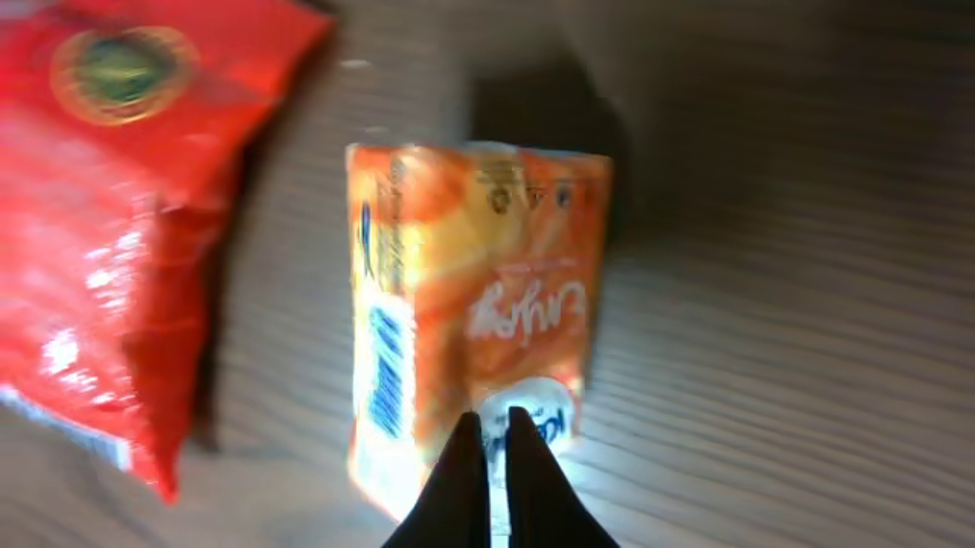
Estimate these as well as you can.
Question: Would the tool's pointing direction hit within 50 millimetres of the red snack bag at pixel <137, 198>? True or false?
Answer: False

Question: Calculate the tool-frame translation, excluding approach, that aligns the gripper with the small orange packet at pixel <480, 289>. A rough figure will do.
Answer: 0 millimetres to the left, 29 millimetres up

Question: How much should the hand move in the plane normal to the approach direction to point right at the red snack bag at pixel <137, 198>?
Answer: 83 millimetres to the left, 38 millimetres up

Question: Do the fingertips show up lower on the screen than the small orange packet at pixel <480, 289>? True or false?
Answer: True

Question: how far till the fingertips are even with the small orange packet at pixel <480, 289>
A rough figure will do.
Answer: 12 millimetres

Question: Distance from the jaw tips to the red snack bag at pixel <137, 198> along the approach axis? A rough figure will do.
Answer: 42 millimetres

